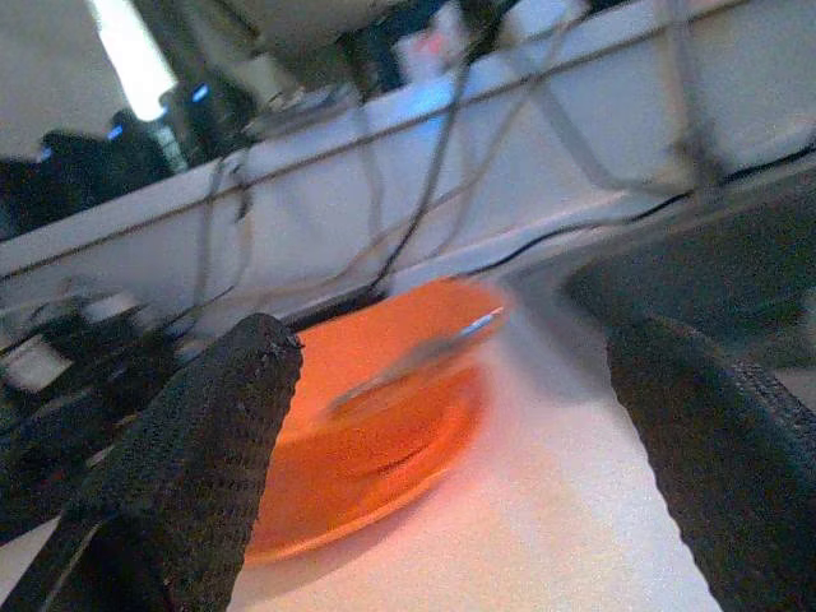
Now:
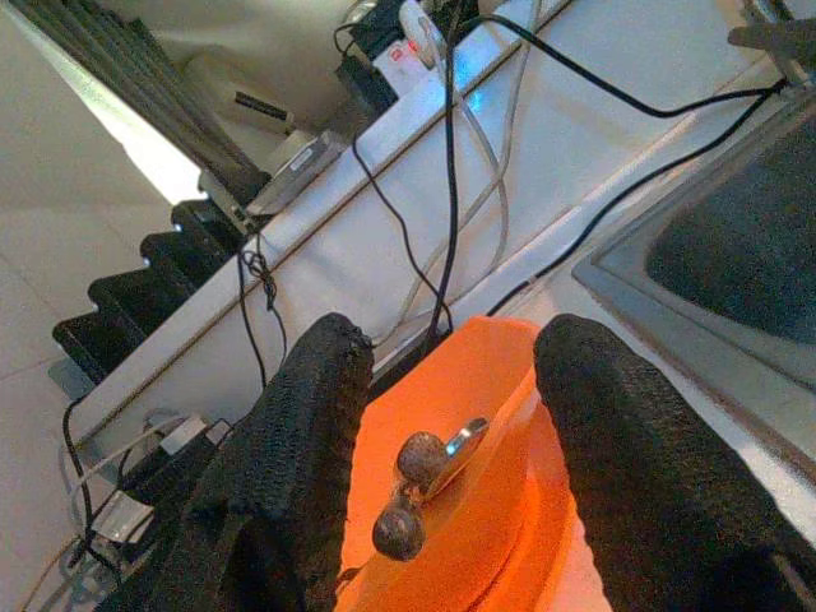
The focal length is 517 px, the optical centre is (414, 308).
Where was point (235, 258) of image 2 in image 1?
[215, 162]
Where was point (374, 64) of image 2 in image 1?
[398, 43]
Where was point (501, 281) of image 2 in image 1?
[441, 266]
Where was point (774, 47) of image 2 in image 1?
[696, 166]
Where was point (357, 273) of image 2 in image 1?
[322, 217]
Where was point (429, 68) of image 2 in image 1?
[446, 68]
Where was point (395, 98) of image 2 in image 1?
[407, 82]
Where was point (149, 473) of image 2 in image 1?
[66, 331]
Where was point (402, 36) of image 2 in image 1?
[430, 28]
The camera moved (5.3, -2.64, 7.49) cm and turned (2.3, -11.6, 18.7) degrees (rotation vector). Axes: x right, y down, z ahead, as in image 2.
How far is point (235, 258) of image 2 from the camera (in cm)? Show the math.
Same point in image 1: (215, 162)
Lens distortion: small
With the camera's turn undone = (215, 162) rotated by (-2.3, 11.6, -18.7) degrees = (298, 242)
Parallax in x = 298 - 235 = 63 px
Pixels from centre = 298 - 414 = -116 px
Depth = (focal length · move right - pixels from centre · move ahead) / parallax = (517 · 5.3 - (-116) · 7.49) / 63 = (2740.1 - (-868.84)) / 63 = 3608.94 / 63 = 57.3 cm
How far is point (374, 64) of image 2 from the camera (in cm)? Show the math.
Same point in image 1: (398, 43)
Lens distortion: small
With the camera's turn undone = (398, 43) rotated by (-2.3, 11.6, -18.7) degrees = (421, 71)
Parallax in x = 421 - 374 = 47 px
Pixels from centre = 421 - 414 = 7 px
Depth = (focal length · move right - pixels from centre · move ahead) / parallax = (517 · 5.3 - 7 · 7.49) / 47 = (2740.1 - 52.43) / 47 = 2687.67 / 47 = 57.2 cm
